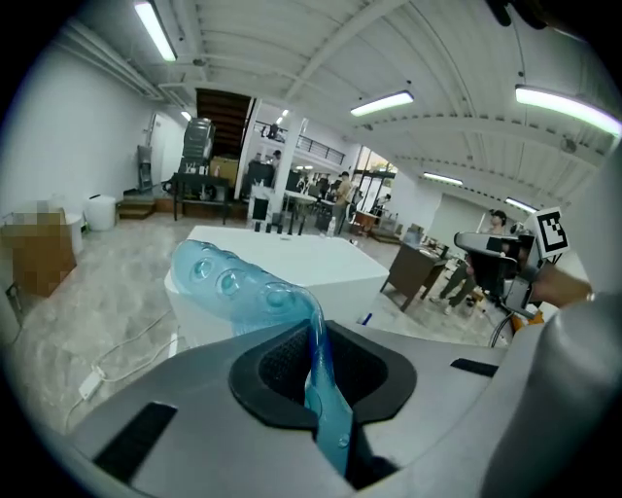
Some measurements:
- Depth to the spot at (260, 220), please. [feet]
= 9.3
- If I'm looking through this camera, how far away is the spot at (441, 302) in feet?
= 6.9
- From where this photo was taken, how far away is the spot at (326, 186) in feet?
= 15.5
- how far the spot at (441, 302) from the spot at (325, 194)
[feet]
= 14.2
